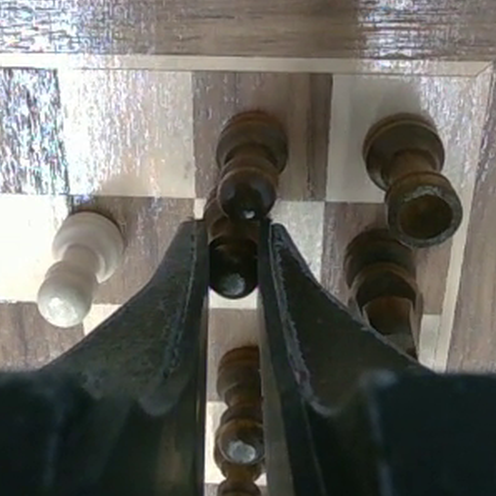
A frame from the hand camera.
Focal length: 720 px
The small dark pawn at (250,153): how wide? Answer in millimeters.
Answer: 14 mm
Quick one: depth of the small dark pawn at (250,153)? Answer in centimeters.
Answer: 15.1 cm
